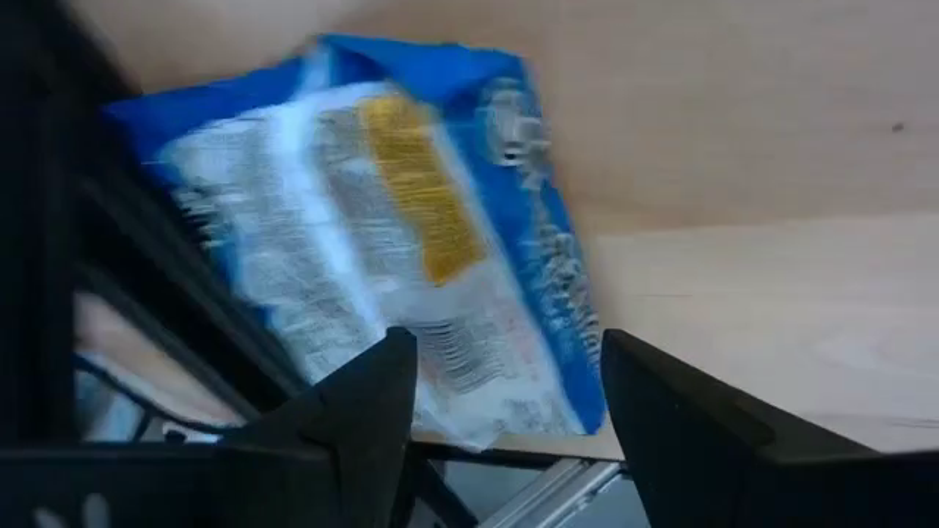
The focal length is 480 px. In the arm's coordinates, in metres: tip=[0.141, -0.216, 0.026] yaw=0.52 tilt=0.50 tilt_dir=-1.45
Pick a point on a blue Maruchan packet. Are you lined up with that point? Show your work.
Blue Maruchan packet: at (349, 162)
Where the gripper would land: (521, 322)
Gap right in the picture ≈ -0.036 m
Gap up in the picture ≈ 0.041 m
Picture right, in the arm's axes = (cos(yaw), sin(yaw)) = (cos(0.52), sin(0.52)) = (0.868, 0.497)
Picture up, in the arm's axes = (-sin(yaw), cos(yaw)) = (-0.497, 0.868)
Move = gap right × picture right + gap up × picture up = -0.036 × (0.868, 0.497) + 0.041 × (-0.497, 0.868) = (-0.052, 0.018) m
Goal = tip + move = (0.141, -0.216) + (-0.052, 0.018) = (0.089, -0.198) m
Distance to move = √((-0.052)² + 0.018²) = 0.055 m
Lined up (within 0.02 m)? 0.055 ≥ 0.02, so no
